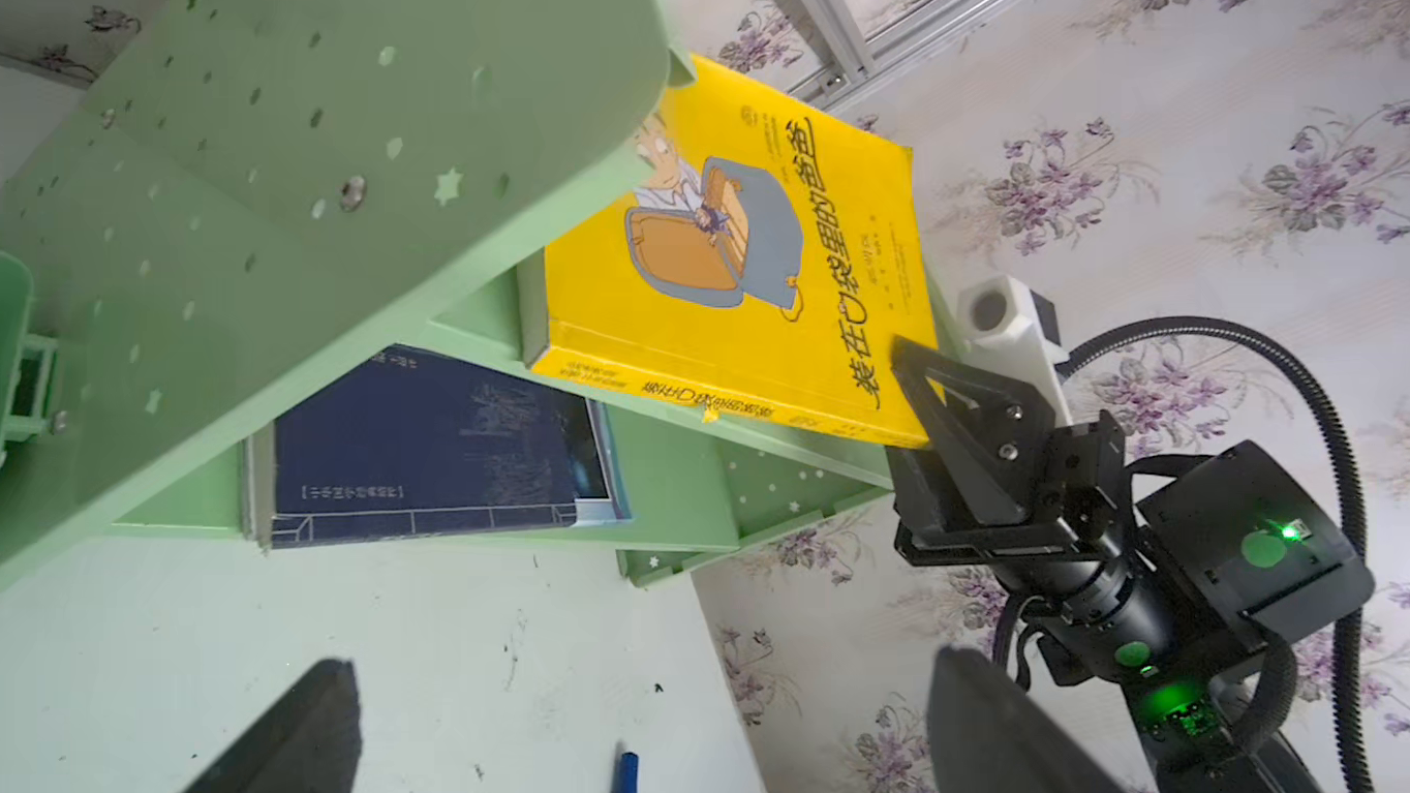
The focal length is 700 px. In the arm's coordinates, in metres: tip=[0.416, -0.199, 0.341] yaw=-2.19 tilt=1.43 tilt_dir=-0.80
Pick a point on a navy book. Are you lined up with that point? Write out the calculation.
Navy book: at (426, 446)
Where the gripper would land if lowered straight down: below the image
Error right in the image ~ 0.068 m
Error up in the image ~ 0.176 m
Image right, in the arm's axes = (cos(yaw), sin(yaw)) = (cos(-2.19), sin(-2.19)) = (-0.580, -0.814)
Image up, in the arm's axes = (-sin(yaw), cos(yaw)) = (0.814, -0.580)
Move = error right * image right + error up * image up = 0.068 * (-0.580, -0.814) + 0.176 * (0.814, -0.580) = (0.104, -0.157) m
New position = tip + move = (0.416, -0.199) + (0.104, -0.157) = (0.520, -0.356) m
Distance to move = sqrt(0.104**2 + (-0.157)**2) = 0.188 m
Lined up (within 0.02 m)? 0.188 >= 0.02, so no
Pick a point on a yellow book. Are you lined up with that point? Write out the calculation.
Yellow book: at (748, 262)
Where the gripper would land if lowered straight down: below the image
Error right in the image ~ 0.067 m
Error up in the image ~ 0.163 m
Image right, in the arm's axes = (cos(yaw), sin(yaw)) = (cos(-2.19), sin(-2.19)) = (-0.580, -0.814)
Image up, in the arm's axes = (-sin(yaw), cos(yaw)) = (0.814, -0.580)
Move = error right * image right + error up * image up = 0.067 * (-0.580, -0.814) + 0.163 * (0.814, -0.580) = (0.094, -0.149) m
New position = tip + move = (0.416, -0.199) + (0.094, -0.149) = (0.510, -0.348) m
Distance to move = sqrt(0.094**2 + (-0.149)**2) = 0.176 m
Lined up (within 0.02 m)? 0.176 >= 0.02, so no
